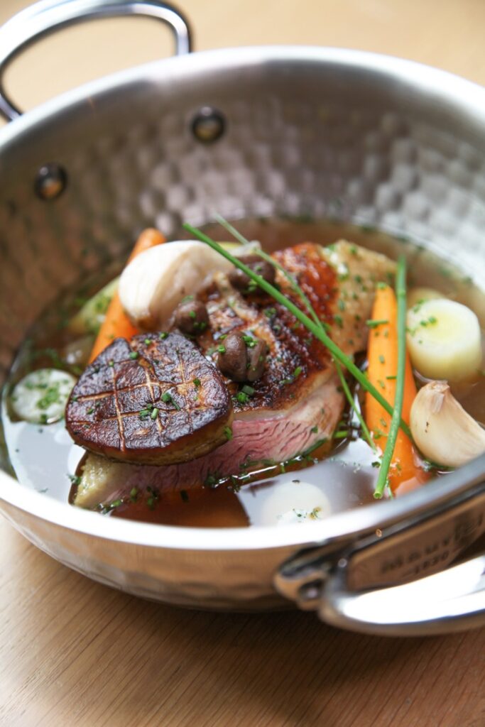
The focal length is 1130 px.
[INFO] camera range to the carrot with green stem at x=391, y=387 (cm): 36.5
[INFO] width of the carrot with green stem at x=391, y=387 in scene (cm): 1.6
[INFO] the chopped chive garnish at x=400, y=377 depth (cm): 34.5
